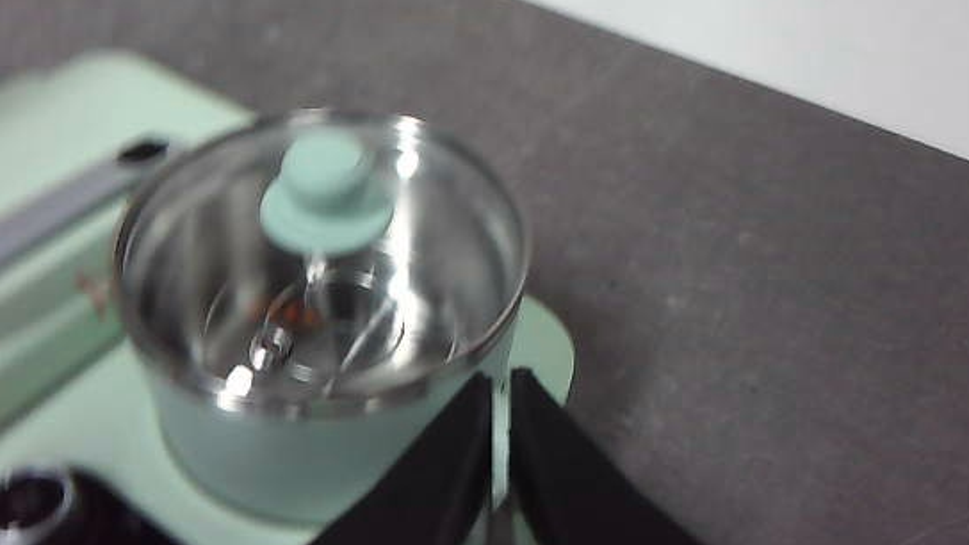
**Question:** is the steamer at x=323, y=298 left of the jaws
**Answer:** Yes

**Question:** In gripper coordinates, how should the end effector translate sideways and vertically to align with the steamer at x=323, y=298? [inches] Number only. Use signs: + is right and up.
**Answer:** -3.0, -3.7

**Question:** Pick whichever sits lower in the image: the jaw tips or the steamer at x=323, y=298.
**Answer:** The jaw tips

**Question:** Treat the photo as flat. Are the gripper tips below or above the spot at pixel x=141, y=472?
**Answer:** Above

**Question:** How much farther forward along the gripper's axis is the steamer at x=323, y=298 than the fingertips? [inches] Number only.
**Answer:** 8.2

